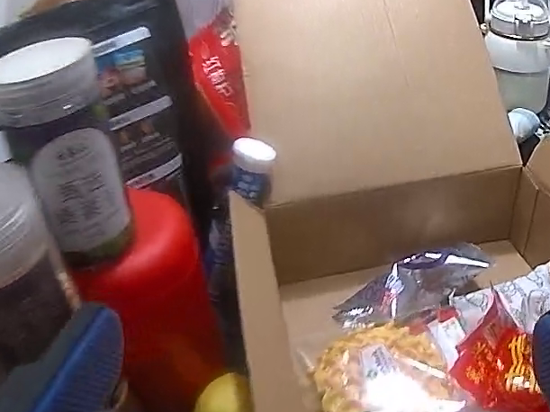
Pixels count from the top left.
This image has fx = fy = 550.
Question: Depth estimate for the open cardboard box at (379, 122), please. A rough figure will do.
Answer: It's 47 cm away.

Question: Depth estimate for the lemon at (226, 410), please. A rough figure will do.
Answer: It's 32 cm away.

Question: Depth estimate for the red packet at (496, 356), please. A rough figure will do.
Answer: It's 34 cm away.

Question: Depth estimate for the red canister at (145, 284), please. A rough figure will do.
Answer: It's 30 cm away.

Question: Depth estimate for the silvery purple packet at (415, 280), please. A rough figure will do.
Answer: It's 43 cm away.

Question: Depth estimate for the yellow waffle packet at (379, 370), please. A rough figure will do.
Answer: It's 32 cm away.

